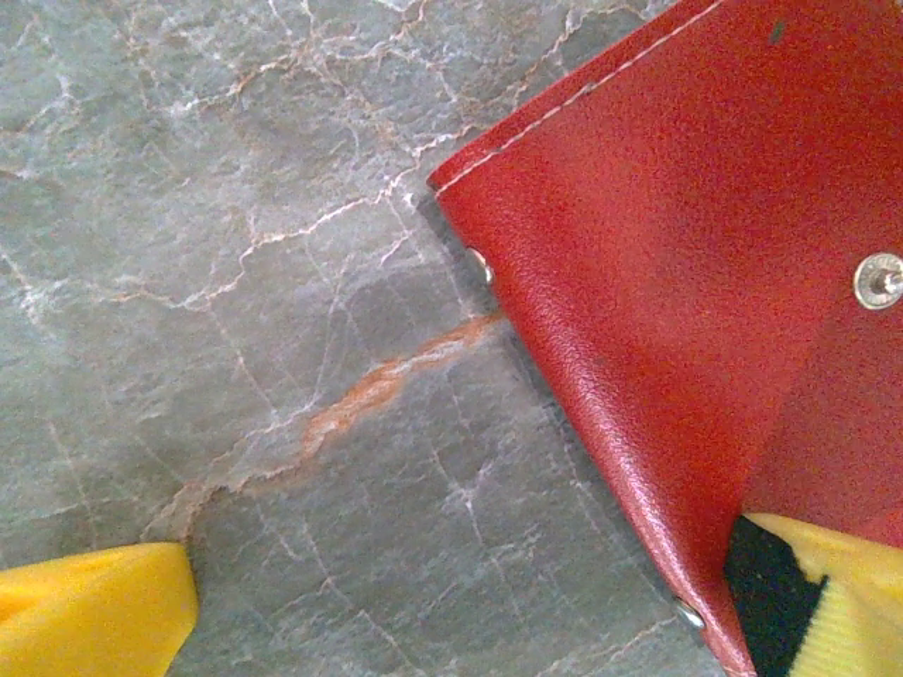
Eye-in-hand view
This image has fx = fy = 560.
offset from gripper axis to the wallet at (682,217): Right by 0.035 m / up by 0.052 m
TCP to the wallet at (682,217) along tool axis: 0.016 m
